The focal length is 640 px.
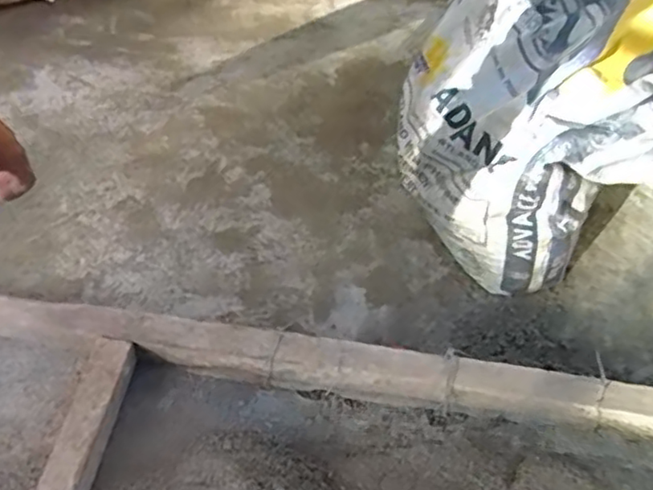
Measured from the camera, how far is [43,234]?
3.022ft

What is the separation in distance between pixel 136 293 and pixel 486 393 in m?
0.475

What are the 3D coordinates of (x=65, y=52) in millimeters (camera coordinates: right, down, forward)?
(-471, -343, 1171)

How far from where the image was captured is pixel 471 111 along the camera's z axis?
0.821 metres

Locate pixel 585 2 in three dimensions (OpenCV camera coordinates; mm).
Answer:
(311, -289, 808)

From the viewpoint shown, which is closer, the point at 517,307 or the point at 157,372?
the point at 157,372

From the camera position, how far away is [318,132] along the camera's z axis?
3.582 ft

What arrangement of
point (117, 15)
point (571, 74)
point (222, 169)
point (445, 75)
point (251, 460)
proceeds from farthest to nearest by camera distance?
point (117, 15) → point (222, 169) → point (445, 75) → point (571, 74) → point (251, 460)

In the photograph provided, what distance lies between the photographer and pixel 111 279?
0.879m

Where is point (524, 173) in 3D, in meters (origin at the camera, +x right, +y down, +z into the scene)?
(0.219, -0.078, 0.727)

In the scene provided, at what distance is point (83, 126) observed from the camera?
105.5cm

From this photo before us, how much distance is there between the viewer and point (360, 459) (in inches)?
27.68

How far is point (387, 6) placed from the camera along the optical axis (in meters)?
1.319

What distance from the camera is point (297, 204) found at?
995 mm

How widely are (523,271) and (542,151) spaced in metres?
0.213

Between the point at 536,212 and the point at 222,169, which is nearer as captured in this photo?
the point at 536,212

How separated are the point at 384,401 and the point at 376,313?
149 millimetres

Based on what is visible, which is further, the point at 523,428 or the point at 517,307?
the point at 517,307

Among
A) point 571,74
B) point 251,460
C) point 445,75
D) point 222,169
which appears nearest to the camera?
point 251,460

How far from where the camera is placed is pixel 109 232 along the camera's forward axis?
92.3 cm

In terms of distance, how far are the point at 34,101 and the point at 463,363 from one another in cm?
83.1

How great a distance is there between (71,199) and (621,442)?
80.7cm

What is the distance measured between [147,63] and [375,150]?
442 mm
